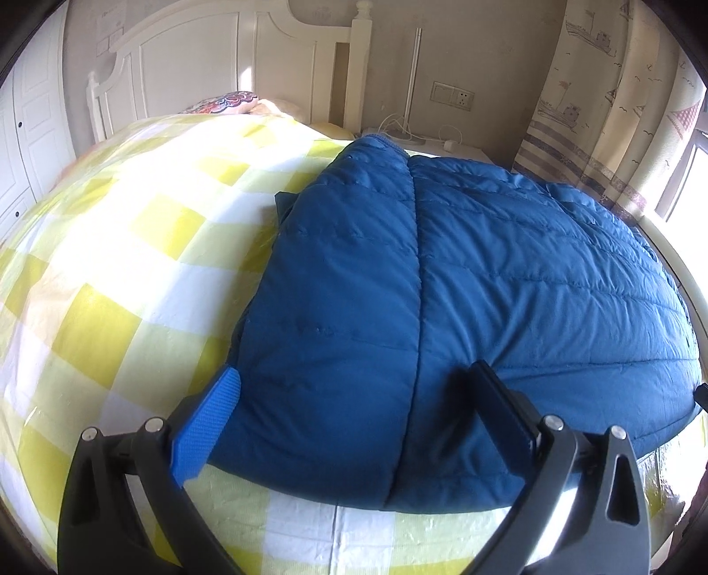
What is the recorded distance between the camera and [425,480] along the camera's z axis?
8.2 cm

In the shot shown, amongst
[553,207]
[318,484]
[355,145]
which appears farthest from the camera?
[355,145]

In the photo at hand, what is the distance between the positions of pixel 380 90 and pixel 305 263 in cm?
105.4

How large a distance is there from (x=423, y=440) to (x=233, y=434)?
0.07 meters

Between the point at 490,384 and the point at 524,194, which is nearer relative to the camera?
the point at 490,384

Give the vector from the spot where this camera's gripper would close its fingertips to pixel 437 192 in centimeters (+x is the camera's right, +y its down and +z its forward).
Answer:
(5.6, -10.0, 3.7)

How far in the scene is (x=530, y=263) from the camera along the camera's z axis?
127 millimetres

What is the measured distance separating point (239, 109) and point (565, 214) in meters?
0.89

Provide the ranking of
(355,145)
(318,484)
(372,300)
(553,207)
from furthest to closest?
(355,145) > (553,207) > (372,300) > (318,484)

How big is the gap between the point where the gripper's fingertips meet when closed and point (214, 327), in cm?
8.7

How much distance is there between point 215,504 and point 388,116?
1.16 metres

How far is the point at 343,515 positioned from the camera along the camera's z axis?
0.10m

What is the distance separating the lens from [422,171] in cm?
20.1

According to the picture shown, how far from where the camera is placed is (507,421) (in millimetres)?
71

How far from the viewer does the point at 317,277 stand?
116mm

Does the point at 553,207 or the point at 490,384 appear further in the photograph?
the point at 553,207

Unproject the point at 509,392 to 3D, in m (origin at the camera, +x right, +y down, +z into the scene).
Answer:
(0.054, 0.035, 0.080)

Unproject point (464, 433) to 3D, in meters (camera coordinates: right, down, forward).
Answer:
(0.043, 0.055, 0.089)

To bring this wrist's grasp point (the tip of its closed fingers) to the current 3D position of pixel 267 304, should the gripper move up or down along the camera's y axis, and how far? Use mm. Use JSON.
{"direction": "up", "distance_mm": 29}

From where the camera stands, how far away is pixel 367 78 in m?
0.81

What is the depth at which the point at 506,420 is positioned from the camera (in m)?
0.07

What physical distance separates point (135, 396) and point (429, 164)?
0.934ft

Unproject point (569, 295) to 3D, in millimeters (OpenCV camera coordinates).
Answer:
(120, 2, 118)

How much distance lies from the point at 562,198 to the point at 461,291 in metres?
0.21

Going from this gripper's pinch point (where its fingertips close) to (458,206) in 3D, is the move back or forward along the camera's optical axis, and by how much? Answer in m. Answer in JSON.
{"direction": "forward", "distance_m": 0.026}

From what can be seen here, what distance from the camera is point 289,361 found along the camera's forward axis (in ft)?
0.33
